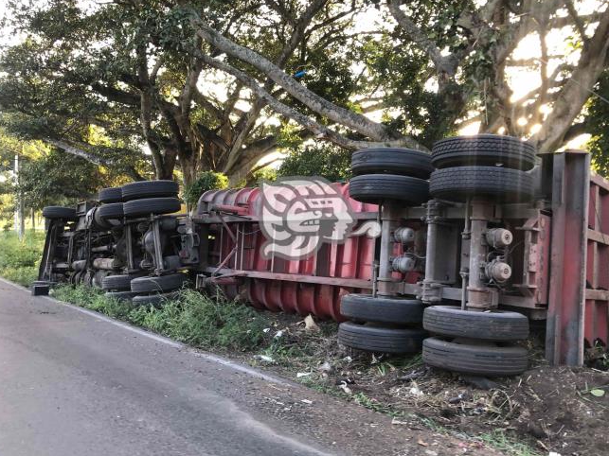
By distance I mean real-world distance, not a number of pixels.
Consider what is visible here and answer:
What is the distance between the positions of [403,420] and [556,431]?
1124 mm

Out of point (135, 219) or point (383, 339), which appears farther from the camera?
point (135, 219)

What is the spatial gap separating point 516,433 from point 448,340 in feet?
3.32

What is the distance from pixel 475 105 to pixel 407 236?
301 inches

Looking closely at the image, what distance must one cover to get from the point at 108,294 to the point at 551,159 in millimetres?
7391

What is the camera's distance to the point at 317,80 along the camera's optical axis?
18.4m

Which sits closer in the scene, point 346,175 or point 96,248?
point 96,248

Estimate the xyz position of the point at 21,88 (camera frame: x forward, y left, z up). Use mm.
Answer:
(19431, 10033, 4958)

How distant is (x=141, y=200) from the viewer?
9186 millimetres

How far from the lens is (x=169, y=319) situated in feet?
25.3

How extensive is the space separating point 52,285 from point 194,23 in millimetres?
6909

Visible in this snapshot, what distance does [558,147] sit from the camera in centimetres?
1170

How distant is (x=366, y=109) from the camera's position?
20113 mm

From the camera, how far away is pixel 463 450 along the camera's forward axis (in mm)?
3682

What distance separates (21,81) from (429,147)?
15.2 metres

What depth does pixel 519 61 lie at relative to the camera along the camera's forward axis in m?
12.6

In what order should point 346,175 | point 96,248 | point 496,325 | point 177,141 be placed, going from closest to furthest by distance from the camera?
1. point 496,325
2. point 96,248
3. point 346,175
4. point 177,141

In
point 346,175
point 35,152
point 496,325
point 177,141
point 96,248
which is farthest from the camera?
point 35,152

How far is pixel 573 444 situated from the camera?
12.5ft

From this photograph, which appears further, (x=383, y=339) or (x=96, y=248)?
(x=96, y=248)

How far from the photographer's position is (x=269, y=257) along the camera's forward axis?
8177 millimetres

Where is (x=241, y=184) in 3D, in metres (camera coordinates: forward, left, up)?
(24.07, 2.76, 1.95)

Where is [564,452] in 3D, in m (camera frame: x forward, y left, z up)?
(3.74, -1.81, -1.56)
